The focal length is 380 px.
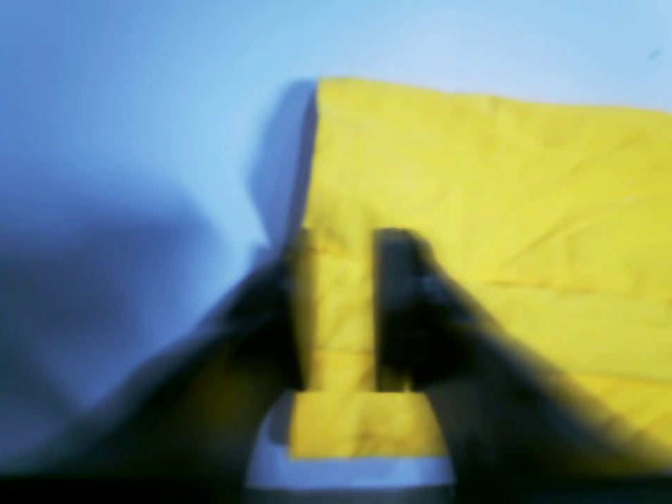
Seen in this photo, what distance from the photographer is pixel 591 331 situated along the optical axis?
6.96 inches

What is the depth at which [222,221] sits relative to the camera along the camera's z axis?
21.2 centimetres

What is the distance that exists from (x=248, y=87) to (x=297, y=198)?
0.07 m

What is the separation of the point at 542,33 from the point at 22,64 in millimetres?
287

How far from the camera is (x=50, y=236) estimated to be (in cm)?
21.9

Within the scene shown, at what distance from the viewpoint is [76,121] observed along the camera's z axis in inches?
8.62

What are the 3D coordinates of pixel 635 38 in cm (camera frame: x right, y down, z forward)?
(15.8, -11.2, 19.2)

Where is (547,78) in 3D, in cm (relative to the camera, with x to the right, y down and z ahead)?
(11.1, -9.1, 19.5)

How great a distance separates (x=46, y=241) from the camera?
22.0 cm

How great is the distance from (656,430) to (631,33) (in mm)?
203

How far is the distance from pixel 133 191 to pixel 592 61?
0.26 meters

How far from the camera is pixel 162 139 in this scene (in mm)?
216

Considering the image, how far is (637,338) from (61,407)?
1.012 feet

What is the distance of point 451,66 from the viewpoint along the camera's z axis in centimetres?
19.8

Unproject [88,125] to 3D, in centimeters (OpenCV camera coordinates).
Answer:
(-13.9, -7.1, 21.9)

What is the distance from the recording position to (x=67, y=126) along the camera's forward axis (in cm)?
21.9

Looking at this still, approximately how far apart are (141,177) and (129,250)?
0.136 ft

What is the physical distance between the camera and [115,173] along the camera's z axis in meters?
0.22
